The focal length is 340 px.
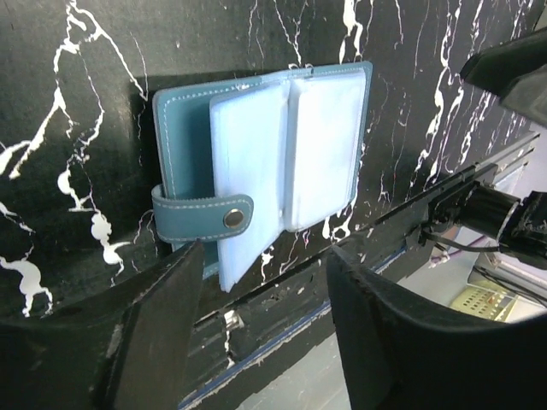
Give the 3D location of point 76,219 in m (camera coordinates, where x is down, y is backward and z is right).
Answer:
(0.005, -0.141, -0.081)

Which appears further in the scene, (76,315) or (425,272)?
(425,272)

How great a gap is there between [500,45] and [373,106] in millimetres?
92

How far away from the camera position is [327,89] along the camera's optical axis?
19.3 centimetres

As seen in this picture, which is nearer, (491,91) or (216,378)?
(491,91)

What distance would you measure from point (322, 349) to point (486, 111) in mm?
347

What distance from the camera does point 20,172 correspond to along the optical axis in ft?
0.400

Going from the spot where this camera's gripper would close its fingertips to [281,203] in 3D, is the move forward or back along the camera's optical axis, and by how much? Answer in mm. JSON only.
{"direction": "forward", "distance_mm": 60}

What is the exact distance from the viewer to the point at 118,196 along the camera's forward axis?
15.0 centimetres

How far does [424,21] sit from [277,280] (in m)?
0.226

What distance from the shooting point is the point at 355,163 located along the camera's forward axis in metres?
0.243

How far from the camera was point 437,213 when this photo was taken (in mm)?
416

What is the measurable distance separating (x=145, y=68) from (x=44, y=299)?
0.358 ft

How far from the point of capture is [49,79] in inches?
4.58

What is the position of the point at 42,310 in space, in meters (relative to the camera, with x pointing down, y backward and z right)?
(0.046, -0.147, -0.100)

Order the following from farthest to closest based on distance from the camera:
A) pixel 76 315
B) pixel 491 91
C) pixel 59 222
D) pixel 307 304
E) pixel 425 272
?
pixel 425 272
pixel 307 304
pixel 491 91
pixel 59 222
pixel 76 315

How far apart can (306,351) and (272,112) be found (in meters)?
0.261

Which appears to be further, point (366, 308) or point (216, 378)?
point (216, 378)

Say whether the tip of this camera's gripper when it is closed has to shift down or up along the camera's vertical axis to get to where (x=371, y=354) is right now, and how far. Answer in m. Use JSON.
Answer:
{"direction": "down", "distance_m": 0.017}

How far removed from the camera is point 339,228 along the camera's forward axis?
11.29 inches

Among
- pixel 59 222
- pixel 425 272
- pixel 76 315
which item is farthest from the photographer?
pixel 425 272

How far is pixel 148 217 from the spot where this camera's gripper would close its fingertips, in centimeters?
6.0

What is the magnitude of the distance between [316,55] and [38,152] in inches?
5.86

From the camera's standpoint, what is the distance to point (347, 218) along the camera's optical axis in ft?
0.948

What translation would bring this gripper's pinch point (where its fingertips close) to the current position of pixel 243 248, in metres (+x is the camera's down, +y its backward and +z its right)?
(0.003, -0.027, -0.011)

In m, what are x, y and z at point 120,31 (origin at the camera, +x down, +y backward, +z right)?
(-0.066, -0.124, -0.055)

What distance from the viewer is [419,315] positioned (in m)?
0.072
